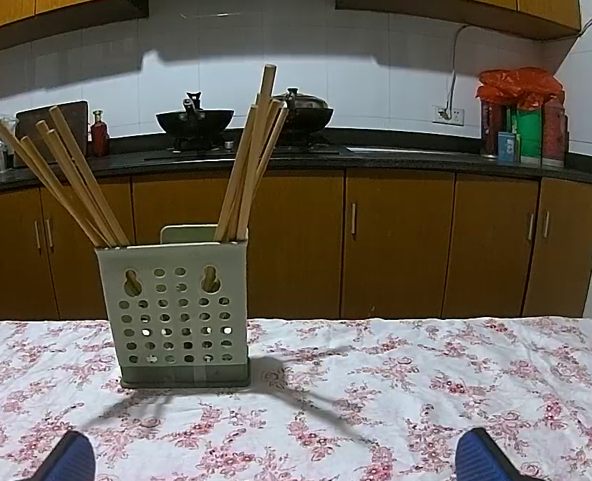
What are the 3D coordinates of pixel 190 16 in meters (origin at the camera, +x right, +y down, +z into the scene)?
(-0.486, -1.102, 1.889)

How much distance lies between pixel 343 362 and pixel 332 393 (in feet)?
0.199

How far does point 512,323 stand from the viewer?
1.809 ft

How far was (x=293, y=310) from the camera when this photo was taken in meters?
1.656

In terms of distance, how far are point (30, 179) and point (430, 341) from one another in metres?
1.574

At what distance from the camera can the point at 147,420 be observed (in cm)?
34.3

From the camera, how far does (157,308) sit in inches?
14.72

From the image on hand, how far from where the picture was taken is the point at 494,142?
6.389 feet

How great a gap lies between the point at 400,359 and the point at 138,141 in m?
1.875

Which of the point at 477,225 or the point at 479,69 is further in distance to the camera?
the point at 479,69

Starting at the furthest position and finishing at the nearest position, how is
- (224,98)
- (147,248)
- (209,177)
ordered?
(224,98) > (209,177) > (147,248)

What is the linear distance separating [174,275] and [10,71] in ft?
7.458

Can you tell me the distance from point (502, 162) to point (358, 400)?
1.605 metres

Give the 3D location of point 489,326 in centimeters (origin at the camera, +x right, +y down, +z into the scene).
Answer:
(26.2, 10.8, 54.6)

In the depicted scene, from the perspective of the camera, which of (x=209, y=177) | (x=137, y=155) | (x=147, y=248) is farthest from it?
(x=137, y=155)

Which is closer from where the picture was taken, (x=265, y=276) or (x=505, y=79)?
(x=265, y=276)

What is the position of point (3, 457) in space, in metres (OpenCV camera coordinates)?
(-0.243, 0.169, 0.272)

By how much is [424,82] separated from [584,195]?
36.19 inches

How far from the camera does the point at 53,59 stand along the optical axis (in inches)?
74.08

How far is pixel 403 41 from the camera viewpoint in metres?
1.964

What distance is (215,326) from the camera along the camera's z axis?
386 mm

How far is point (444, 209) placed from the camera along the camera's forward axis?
1.582 m

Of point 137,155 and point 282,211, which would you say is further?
point 137,155
